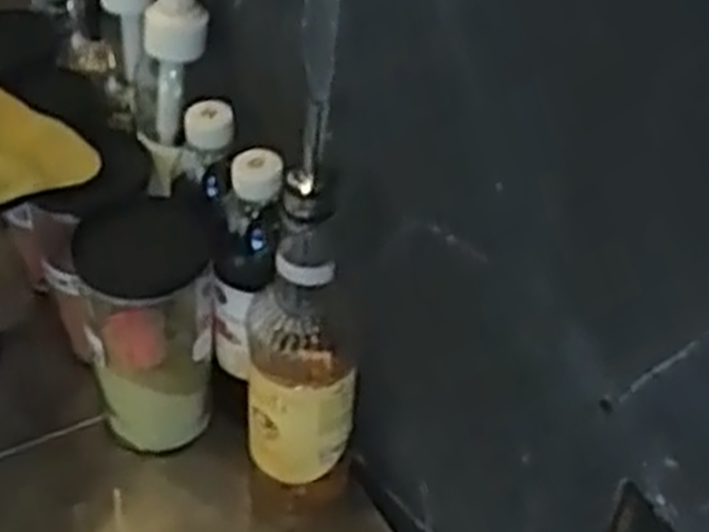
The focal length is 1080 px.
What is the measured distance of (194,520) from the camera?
0.793 meters

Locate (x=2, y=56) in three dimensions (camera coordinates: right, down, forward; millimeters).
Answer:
(-310, -186, 928)

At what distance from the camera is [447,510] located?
2.351 ft

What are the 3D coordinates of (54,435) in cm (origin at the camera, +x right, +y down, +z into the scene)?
(-23.1, 13.1, 80.9)

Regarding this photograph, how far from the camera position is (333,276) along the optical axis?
654mm

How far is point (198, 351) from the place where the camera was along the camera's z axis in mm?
759

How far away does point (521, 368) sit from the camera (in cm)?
56.0

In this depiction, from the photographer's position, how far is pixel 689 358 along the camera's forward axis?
1.459 ft

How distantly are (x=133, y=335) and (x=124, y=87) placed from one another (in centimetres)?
20.6

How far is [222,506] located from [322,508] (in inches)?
2.98

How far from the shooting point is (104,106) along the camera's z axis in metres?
0.862

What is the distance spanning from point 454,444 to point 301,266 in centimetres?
14.7

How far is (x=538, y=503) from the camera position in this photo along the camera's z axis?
0.614m

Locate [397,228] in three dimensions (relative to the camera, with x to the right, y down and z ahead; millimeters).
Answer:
(22, -21, 624)

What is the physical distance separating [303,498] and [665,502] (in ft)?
1.178

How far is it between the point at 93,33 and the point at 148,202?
226mm

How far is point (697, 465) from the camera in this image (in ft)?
1.528
